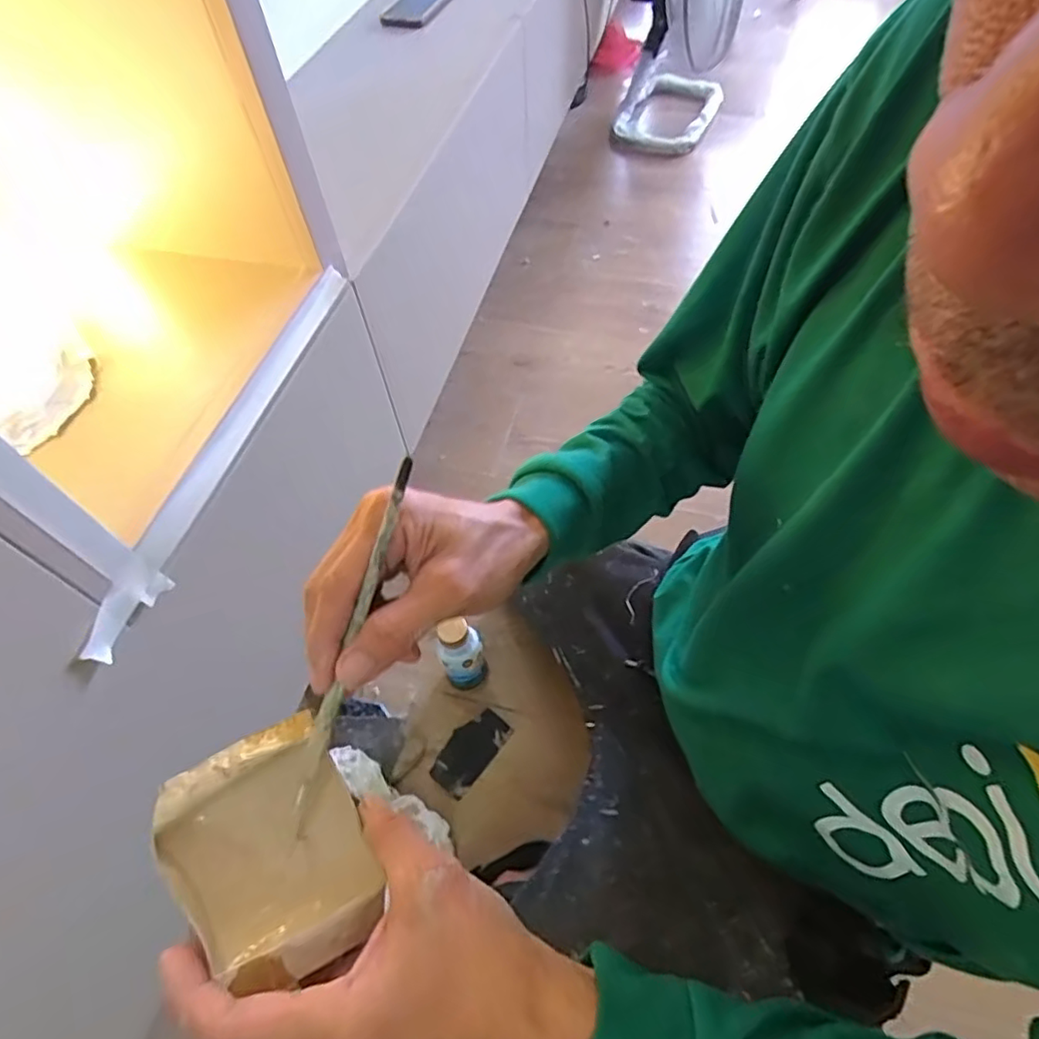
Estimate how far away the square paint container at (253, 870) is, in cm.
28.1
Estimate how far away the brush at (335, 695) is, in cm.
27.7
